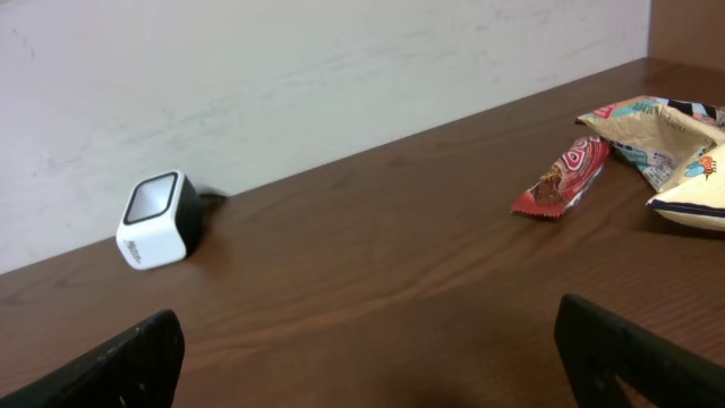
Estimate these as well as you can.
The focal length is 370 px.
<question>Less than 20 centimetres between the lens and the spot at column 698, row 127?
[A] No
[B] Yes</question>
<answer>A</answer>
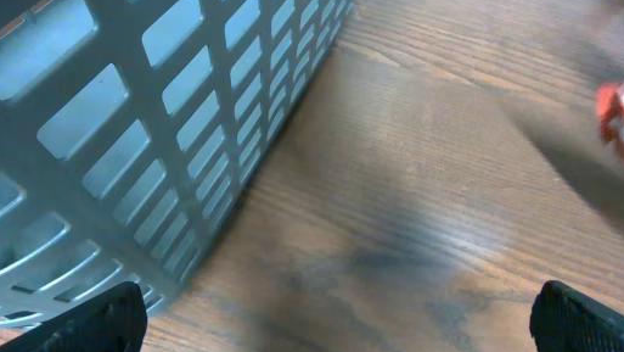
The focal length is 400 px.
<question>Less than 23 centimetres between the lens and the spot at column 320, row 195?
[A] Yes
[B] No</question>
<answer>B</answer>
